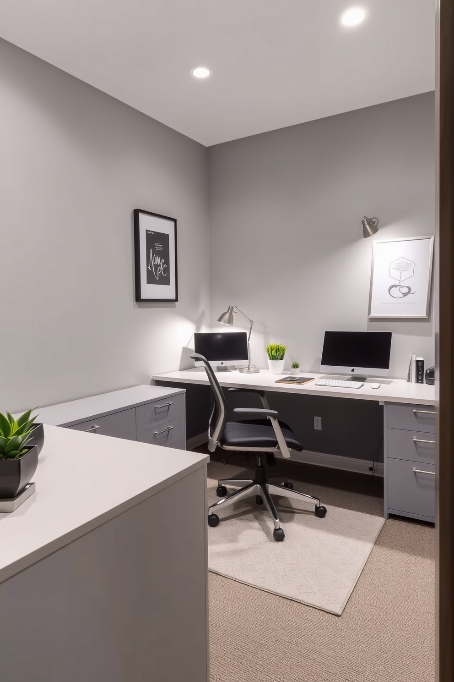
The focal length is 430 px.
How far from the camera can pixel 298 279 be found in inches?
141

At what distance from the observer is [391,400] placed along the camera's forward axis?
2.50 meters

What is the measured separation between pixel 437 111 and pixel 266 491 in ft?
7.89

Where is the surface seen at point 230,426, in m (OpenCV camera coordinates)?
(0.03, 0.55, 2.78)

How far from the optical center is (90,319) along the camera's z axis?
288 cm

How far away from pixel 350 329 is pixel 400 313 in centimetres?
39

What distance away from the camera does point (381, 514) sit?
2.67m

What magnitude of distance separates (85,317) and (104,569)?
84.8 inches

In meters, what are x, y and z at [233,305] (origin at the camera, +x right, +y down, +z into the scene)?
(0.06, -0.33, 3.92)

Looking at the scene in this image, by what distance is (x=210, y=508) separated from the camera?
2539 millimetres

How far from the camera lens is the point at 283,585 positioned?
6.54ft

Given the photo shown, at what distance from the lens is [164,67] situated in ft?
8.51

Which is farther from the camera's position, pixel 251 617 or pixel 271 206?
pixel 271 206

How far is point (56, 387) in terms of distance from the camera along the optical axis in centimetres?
265

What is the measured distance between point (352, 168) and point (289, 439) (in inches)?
84.2

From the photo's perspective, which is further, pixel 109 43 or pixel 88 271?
pixel 88 271

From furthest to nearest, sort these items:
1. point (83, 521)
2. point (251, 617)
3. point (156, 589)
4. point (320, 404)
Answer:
point (320, 404)
point (251, 617)
point (156, 589)
point (83, 521)

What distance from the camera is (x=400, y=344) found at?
10.3 feet

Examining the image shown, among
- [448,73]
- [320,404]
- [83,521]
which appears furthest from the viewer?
[320,404]

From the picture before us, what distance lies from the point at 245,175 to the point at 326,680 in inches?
138

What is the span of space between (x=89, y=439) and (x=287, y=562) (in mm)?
1314

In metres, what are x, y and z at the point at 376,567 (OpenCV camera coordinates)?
(0.74, 1.12, 2.13)
